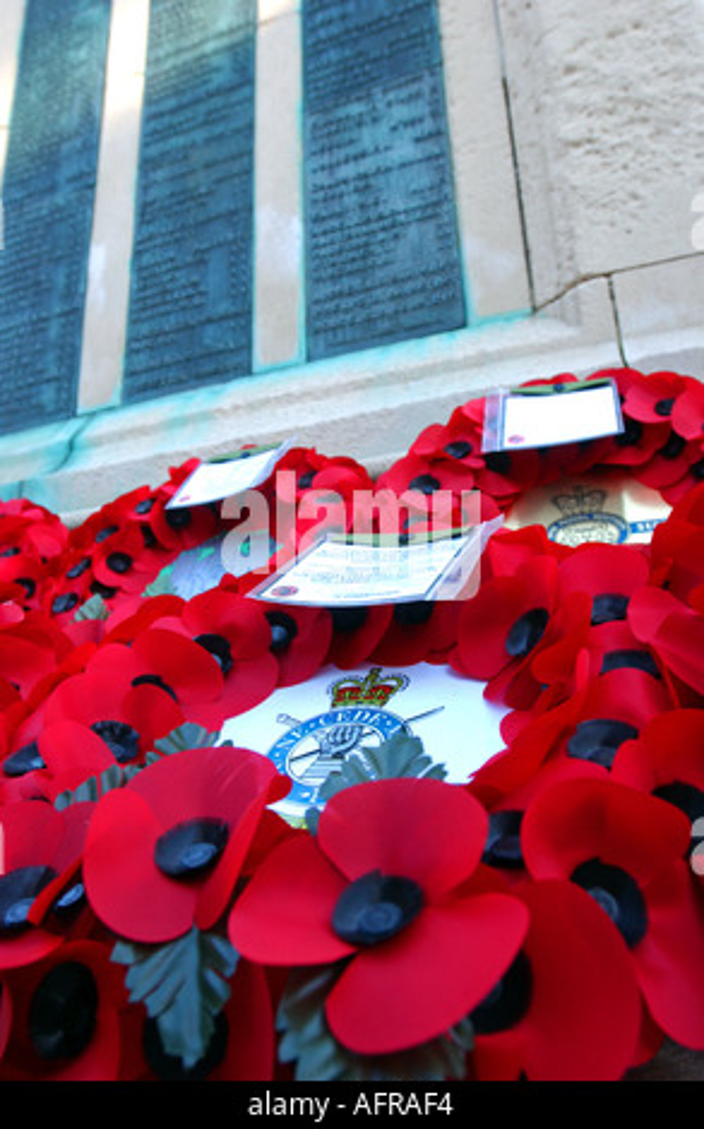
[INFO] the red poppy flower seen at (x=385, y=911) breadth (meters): 0.069
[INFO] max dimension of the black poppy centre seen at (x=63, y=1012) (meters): 0.028
